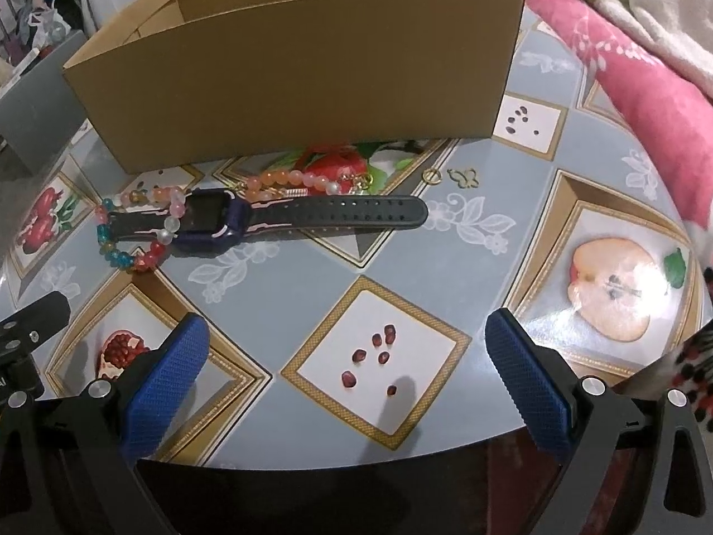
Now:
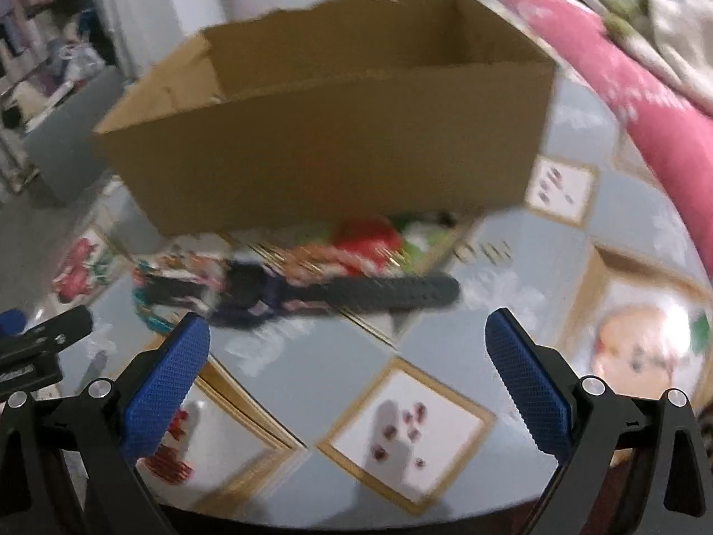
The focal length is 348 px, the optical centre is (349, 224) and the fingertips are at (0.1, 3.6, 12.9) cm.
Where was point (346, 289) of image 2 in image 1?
[311, 211]
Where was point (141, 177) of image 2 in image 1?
[107, 113]
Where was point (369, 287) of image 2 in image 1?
[334, 209]
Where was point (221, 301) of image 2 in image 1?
[183, 228]
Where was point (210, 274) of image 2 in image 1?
[172, 202]
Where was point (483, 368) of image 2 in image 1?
[454, 289]
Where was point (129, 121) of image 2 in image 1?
[97, 53]
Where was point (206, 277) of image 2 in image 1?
[169, 206]
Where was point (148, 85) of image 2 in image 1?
[116, 24]
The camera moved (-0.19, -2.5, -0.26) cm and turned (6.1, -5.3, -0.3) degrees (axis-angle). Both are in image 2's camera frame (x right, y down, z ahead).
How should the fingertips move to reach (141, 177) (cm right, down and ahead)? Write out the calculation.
In image 1: (107, 113)
Lens distortion: too large to triangulate
Estimated depth ≈ 21.3 cm
Right of the camera ≈ -14.7 cm
Down from the camera ≈ -3.3 cm
From the fingertips = (right, down, depth) - fingertips = (-14.7, -3.3, 21.3) - (0.1, 3.6, 12.9) = (-14.8, -6.9, 8.4) cm
Between the fingers? no
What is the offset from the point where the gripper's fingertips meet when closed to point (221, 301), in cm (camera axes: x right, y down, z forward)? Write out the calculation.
In image 1: (183, 228)
Lens distortion: too large to triangulate
Estimated depth ≈ 20.3 cm
Right of the camera ≈ -8.0 cm
Down from the camera ≈ 4.8 cm
From the fingertips = (right, down, depth) - fingertips = (-8.0, 4.8, 20.3) - (0.1, 3.6, 12.9) = (-8.1, 1.2, 7.4) cm
Between the fingers? no
